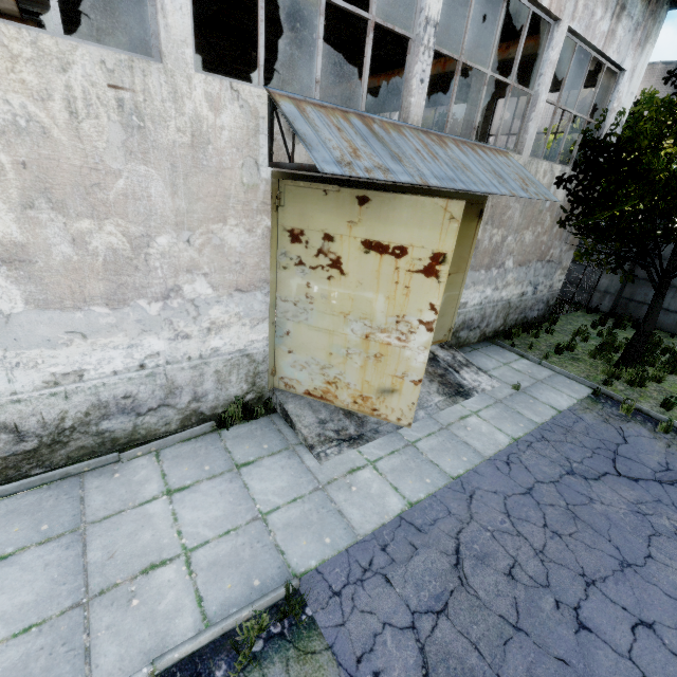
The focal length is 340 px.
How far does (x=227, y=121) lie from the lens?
4605mm

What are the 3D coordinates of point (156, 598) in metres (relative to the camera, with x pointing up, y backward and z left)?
(-2.86, -3.73, 2.01)

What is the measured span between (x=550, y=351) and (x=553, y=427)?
4651 millimetres

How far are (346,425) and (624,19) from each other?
12411 millimetres

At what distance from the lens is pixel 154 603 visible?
3684 millimetres

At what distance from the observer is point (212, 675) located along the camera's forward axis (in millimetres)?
3209

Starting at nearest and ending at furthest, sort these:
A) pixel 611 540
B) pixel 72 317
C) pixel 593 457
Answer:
1. pixel 72 317
2. pixel 611 540
3. pixel 593 457

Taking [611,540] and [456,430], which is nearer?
[611,540]

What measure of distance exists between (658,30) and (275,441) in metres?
15.4

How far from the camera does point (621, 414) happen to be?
26.5 ft

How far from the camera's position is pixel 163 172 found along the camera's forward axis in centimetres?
442

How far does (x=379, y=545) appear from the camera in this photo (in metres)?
4.54

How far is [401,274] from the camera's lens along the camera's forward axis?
203 inches

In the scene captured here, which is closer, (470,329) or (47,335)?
(47,335)

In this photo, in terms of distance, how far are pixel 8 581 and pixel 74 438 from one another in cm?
184

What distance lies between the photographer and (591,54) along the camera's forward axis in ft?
28.8

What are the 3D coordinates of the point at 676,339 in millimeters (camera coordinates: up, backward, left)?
(-21, -13539, -13518)

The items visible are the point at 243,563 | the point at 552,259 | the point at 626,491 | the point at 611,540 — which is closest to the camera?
the point at 243,563

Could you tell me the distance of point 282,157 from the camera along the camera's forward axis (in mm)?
5207

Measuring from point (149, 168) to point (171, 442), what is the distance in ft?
13.8

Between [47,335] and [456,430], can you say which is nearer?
[47,335]

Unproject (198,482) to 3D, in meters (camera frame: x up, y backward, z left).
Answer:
(-2.19, -5.14, 2.13)

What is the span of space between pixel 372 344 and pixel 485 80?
6.20 metres
